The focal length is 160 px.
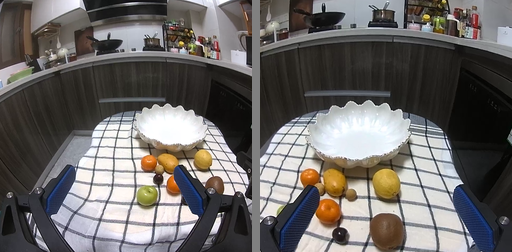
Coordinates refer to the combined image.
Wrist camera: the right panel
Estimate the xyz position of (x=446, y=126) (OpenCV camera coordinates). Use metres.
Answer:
(0.424, -0.003, 1.081)

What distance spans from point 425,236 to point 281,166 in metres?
0.384

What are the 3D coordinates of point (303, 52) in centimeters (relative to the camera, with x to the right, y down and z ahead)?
(-51.3, -46.7, 84.3)

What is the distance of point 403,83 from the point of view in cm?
94.1

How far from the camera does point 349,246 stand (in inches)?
8.36

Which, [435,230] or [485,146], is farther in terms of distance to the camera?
[485,146]

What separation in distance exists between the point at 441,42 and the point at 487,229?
943 millimetres

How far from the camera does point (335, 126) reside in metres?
0.495

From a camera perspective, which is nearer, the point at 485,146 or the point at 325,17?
the point at 485,146

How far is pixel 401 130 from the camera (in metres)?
0.456

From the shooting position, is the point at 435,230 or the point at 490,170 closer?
the point at 435,230

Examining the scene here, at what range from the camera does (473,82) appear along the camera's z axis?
670 millimetres

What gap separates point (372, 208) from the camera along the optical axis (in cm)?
28.6

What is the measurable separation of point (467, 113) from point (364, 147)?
1.924 feet

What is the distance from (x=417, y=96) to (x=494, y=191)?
2.294 feet

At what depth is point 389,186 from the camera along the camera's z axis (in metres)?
0.285

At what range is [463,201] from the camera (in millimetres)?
85
